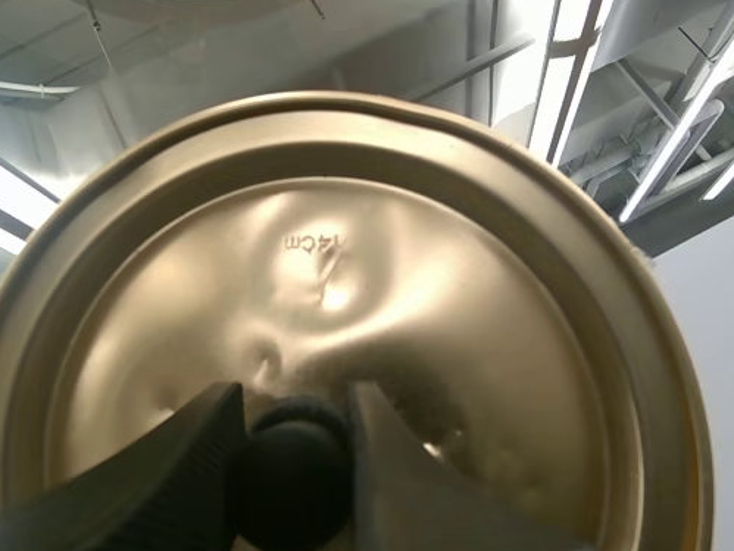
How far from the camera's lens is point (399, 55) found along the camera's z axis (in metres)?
1.988

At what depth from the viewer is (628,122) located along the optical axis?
10.994 feet

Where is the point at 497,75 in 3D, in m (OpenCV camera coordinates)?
(0.516, -0.792, 2.249)

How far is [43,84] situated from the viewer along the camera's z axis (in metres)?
1.603

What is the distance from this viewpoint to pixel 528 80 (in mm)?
2339

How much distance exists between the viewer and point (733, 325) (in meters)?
0.771

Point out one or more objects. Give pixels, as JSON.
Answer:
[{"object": "gold lid", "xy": [334, 296]}]

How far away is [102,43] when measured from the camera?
5.145 feet

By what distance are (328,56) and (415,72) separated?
365mm

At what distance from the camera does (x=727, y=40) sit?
2.688 m

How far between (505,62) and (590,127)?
1298 millimetres

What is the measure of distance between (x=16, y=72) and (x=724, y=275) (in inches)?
68.70

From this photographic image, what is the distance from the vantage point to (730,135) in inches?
142.62

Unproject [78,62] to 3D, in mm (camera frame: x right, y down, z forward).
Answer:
(-819, -607, 1587)

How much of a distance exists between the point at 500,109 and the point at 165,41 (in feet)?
4.644
